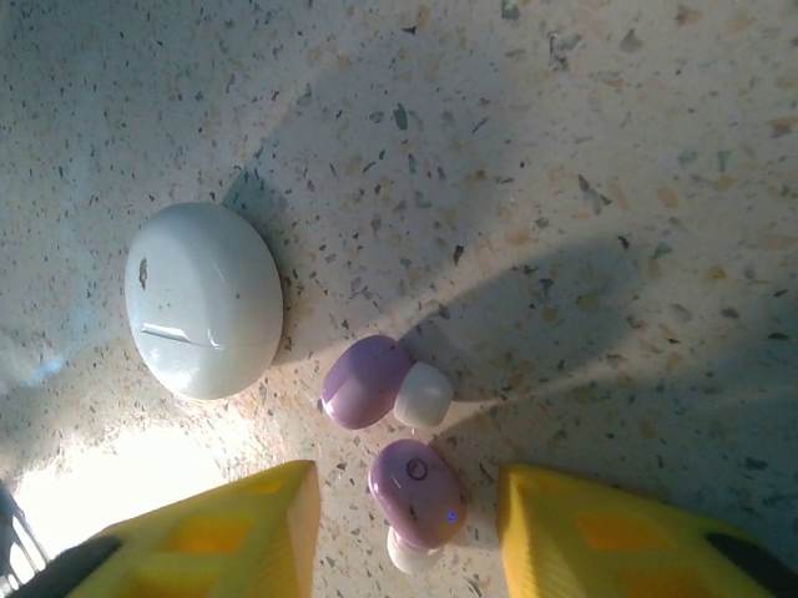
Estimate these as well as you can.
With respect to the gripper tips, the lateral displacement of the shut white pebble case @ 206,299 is 4.4 centimeters to the left.
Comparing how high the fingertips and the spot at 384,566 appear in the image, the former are higher.
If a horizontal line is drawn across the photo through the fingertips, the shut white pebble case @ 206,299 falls above it.
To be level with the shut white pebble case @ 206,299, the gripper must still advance 2.7 centimeters.
